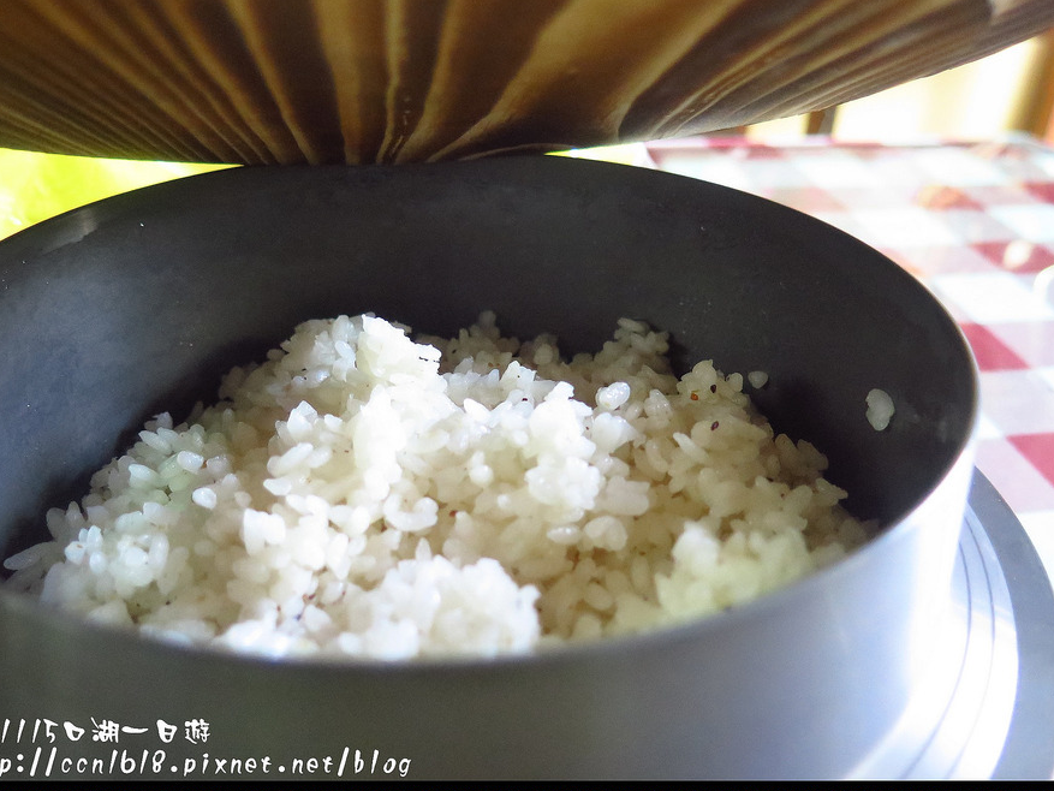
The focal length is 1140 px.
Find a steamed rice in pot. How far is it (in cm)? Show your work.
Position in the image: (442, 498)
Edges: (5, 566), (843, 492)
Size in pixels = √((843 − 5)² + (566 − 492)²) = 841 px
Physical size ≈ 12.7 cm
Depth = focal length × physical size ÷ size in pixels = 1140 × 12.7 ÷ 841 = 17.2 cm
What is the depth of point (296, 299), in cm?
21.6
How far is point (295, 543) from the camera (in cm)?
15.9
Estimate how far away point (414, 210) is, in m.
0.213
